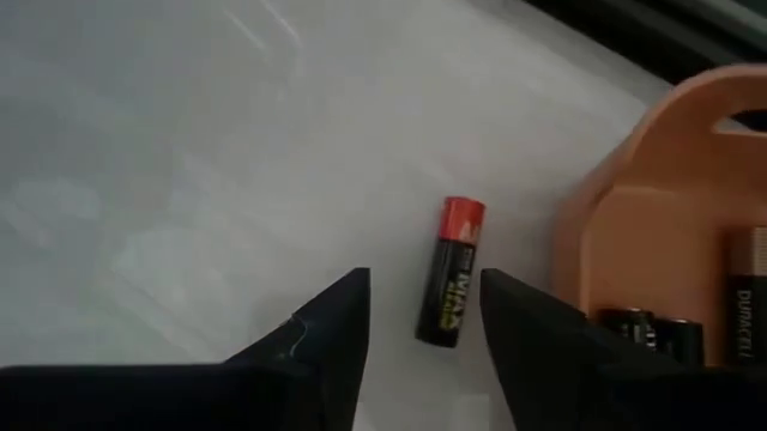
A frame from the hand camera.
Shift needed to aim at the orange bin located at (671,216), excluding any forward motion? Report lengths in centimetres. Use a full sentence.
In the plane normal to the approach direction, the tool must move to align with the orange bin located at (671,216) by 9.3 cm to the right and 0.7 cm up.
